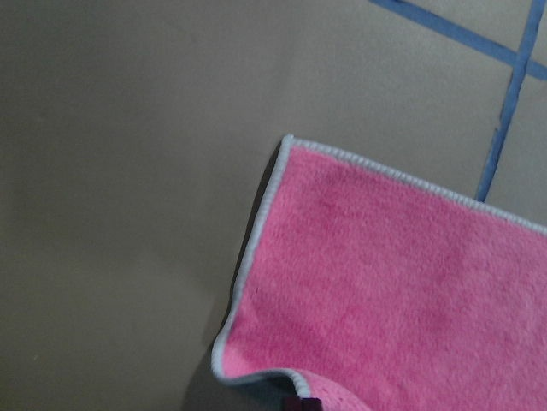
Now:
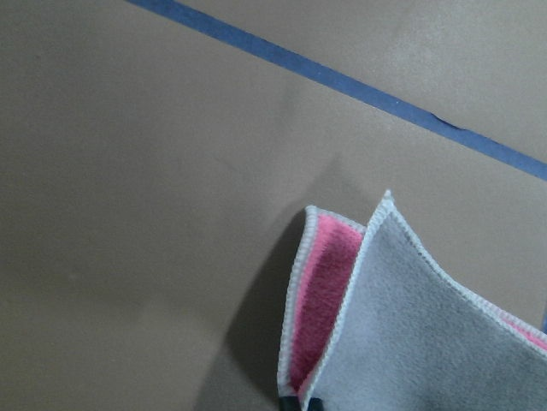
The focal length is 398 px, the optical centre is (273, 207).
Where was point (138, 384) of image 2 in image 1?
[98, 218]
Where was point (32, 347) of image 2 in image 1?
[6, 182]
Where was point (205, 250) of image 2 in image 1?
[156, 106]
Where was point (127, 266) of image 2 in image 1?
[87, 117]
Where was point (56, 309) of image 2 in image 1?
[26, 151]
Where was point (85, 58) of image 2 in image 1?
out of view
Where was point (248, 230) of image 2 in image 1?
[195, 90]
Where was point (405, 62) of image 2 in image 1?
out of view
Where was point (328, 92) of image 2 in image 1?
out of view
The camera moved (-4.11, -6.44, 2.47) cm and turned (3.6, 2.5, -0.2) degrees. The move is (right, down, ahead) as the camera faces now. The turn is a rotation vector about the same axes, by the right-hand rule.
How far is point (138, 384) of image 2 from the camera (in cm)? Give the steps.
In image 1: (98, 218)
Lens distortion: small
With the camera's turn undone = (98, 218) rotated by (-3.6, -2.5, 0.2) degrees = (76, 243)
Parallax in y = 243 − 384 = -141 px
Pixels from centre = 243 − 207 = 36 px
Depth = (focal length × move down − pixels from centre × move ahead) / parallax = (398 × (-6.44) − 36 × 2.47) / (-141) = (-2563.12 − 88.92) / (-141) = -2652.04 / (-141) = 18.8 cm
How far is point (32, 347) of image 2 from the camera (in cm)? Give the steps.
In image 1: (6, 182)
Lens distortion: small
With the camera's turn undone = (6, 182) rotated by (-3.6, -2.5, 0.2) degrees = (-19, 206)
Parallax in y = 206 − 347 = -141 px
Pixels from centre = 206 − 207 = -1 px
Depth = (focal length × move down − pixels from centre × move ahead) / parallax = (398 × (-6.44) − (-1) × 2.47) / (-141) = (-2563.12 − (-2.47)) / (-141) = -2560.65 / (-141) = 18.2 cm
